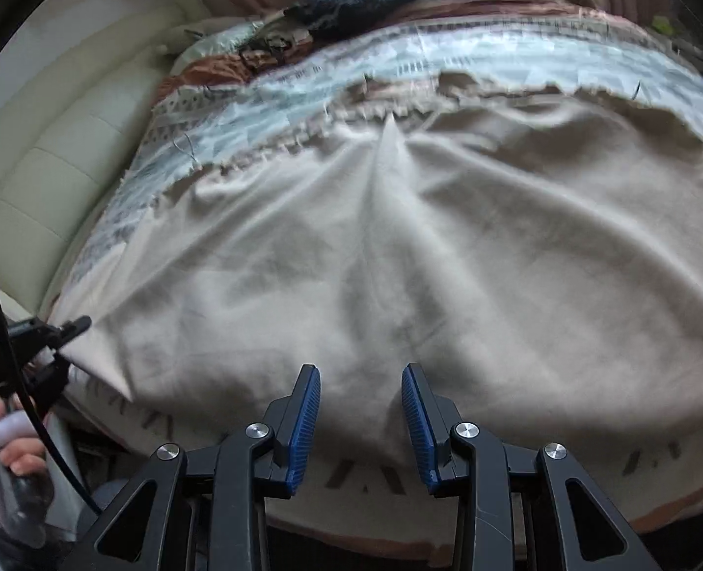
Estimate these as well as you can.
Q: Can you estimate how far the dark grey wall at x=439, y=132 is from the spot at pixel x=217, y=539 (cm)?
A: I don't see any dark grey wall in this image.
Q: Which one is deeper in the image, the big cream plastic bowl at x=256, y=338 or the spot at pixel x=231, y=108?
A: I can't tell, because I don't see any big cream plastic bowl.
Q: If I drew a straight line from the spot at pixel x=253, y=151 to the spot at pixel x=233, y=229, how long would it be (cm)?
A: 17.2 cm.
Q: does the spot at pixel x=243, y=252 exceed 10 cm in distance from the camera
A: Yes.
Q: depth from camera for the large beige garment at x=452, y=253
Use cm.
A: 16.1 cm.
